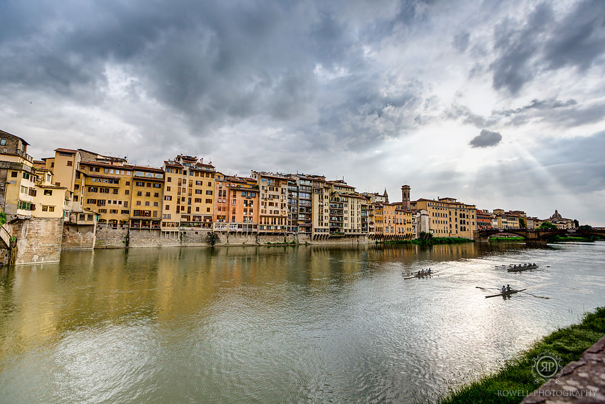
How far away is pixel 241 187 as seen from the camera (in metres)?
72.4

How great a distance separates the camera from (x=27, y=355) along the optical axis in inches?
494

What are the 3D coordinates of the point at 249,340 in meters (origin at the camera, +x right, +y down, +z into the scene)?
(-2.85, 7.43, 14.73)

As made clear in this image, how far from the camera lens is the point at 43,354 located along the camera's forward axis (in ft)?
41.5

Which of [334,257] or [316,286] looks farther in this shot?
[334,257]

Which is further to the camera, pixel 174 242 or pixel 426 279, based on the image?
pixel 174 242

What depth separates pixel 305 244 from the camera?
7919cm

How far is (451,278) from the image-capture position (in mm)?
32469

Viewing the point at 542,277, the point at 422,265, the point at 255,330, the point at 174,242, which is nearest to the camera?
the point at 255,330

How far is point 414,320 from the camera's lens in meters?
18.0

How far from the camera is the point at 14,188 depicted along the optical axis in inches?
1160

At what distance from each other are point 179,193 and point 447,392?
212 ft

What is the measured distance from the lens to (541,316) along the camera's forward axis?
1864cm

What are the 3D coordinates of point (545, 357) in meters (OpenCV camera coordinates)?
(10.41, 6.65, 11.74)

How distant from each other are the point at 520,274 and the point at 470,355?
1158 inches

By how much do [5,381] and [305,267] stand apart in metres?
31.0

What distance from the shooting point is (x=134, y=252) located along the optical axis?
50938 mm

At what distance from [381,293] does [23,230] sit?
39397mm

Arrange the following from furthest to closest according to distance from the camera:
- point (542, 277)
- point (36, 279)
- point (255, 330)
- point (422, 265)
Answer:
1. point (422, 265)
2. point (542, 277)
3. point (36, 279)
4. point (255, 330)

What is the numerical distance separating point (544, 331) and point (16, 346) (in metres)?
28.0

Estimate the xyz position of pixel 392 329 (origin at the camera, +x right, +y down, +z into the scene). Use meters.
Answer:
(5.35, 7.61, 16.30)

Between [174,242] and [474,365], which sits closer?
[474,365]

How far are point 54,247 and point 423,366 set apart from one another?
42.6 meters
